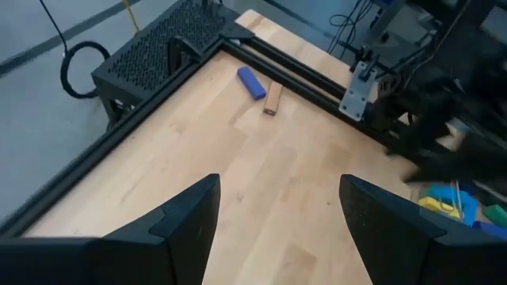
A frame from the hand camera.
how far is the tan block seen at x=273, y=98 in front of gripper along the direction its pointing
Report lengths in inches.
About 16.3 in
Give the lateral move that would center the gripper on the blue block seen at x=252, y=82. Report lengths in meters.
Left 0.018 m
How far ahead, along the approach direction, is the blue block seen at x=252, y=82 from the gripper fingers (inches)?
About 16.9 in
